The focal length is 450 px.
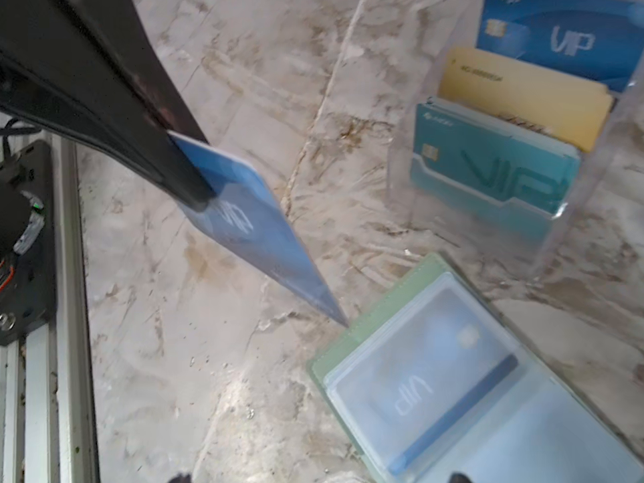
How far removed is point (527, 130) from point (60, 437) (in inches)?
13.74

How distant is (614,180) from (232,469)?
0.276 meters

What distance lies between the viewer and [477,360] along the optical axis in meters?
0.237

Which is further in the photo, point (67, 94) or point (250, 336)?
point (250, 336)

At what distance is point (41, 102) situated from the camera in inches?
4.86

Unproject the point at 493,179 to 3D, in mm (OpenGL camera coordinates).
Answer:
(97, 33, -256)

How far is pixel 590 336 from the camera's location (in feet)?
0.773

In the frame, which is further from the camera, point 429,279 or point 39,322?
point 39,322

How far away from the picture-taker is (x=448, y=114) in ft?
0.833

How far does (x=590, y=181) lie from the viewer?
0.879 feet

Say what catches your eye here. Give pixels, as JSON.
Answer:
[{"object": "clear tiered plastic stand", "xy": [518, 235]}]

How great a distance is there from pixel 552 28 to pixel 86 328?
1.205 ft

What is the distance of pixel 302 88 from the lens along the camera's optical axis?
38.0 cm

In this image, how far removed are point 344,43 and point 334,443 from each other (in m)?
0.296

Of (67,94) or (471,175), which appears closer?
(67,94)

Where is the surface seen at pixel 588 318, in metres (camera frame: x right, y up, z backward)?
(0.141, -0.038, -0.239)

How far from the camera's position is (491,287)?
261 millimetres

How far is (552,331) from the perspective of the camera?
243 mm
